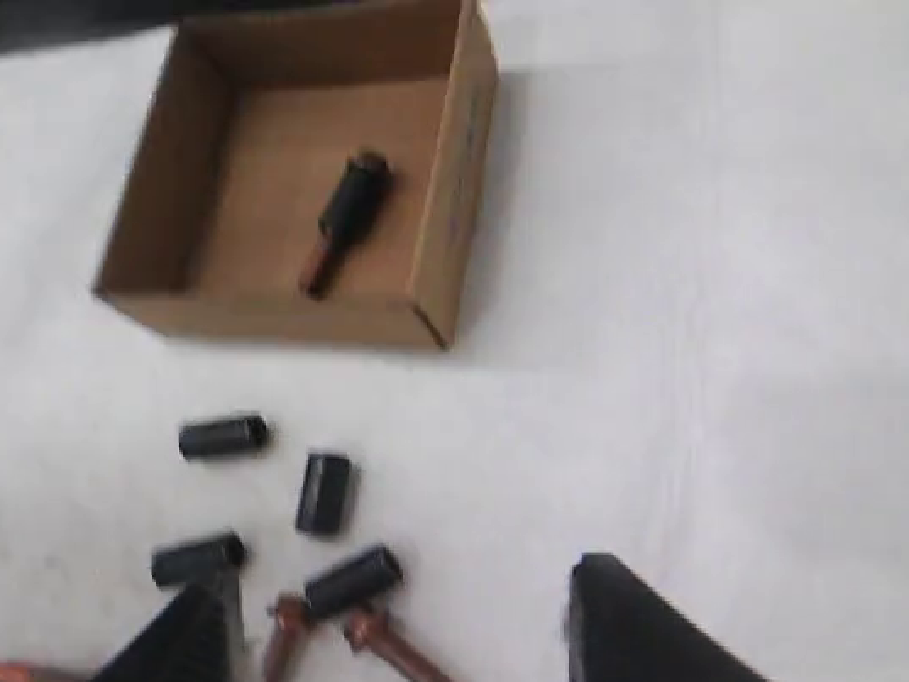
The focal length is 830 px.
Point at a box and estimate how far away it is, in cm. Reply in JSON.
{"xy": [268, 100], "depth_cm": 38.8}
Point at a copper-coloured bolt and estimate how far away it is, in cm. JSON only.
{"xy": [34, 677], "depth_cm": 33.4}
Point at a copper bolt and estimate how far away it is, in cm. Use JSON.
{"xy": [369, 630], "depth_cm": 29.2}
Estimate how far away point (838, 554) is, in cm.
26.4
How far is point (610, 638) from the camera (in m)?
0.095
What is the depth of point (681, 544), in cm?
27.9
